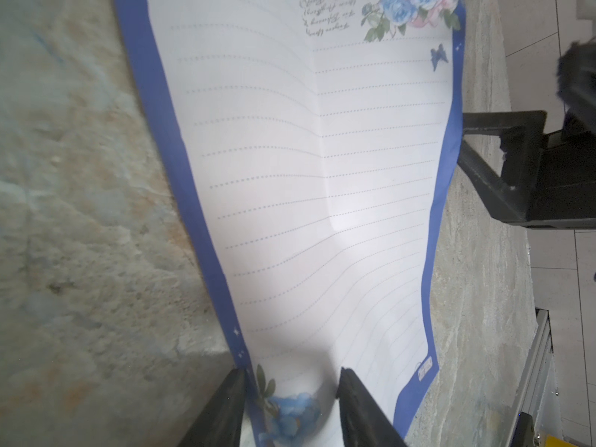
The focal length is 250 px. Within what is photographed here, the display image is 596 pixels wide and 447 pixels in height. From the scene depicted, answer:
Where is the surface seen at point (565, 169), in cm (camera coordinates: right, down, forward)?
(16.0, -3.0, 15.6)

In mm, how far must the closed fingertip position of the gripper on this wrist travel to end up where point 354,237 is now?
68

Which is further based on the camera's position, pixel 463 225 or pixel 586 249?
pixel 586 249

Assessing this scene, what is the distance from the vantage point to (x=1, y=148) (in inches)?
2.44

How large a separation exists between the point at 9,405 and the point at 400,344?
165 millimetres

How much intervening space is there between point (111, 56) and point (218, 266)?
69 mm

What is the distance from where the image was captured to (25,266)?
6.2cm

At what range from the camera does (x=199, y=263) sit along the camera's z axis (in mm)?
88

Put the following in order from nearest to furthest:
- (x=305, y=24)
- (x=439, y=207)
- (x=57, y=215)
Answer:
1. (x=57, y=215)
2. (x=305, y=24)
3. (x=439, y=207)

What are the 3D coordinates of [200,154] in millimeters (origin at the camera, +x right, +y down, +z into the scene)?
(-32, -21, 83)

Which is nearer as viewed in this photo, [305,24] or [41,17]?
[41,17]

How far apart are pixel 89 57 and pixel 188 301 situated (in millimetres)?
76

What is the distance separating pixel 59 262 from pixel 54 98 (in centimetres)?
4.2

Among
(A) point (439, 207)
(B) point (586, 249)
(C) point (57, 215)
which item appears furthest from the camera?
(B) point (586, 249)

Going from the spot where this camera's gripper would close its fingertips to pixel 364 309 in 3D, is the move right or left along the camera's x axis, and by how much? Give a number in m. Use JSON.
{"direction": "right", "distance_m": 0.037}

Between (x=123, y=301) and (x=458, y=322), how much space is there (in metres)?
0.26

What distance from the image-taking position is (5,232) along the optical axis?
61mm

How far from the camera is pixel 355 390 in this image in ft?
0.26

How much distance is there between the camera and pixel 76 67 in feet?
0.24

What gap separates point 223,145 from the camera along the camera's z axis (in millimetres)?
85

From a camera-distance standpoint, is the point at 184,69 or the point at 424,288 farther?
the point at 424,288

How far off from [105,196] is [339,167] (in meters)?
0.09

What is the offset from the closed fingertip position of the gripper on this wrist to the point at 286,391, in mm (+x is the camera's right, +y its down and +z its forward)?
(-1, 3, -1)

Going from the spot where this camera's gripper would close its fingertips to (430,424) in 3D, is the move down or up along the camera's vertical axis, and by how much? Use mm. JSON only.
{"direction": "down", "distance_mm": 88}

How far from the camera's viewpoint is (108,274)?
73 millimetres

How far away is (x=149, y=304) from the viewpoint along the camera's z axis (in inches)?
3.10

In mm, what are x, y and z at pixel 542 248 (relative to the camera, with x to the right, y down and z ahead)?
(426, 41, 444)
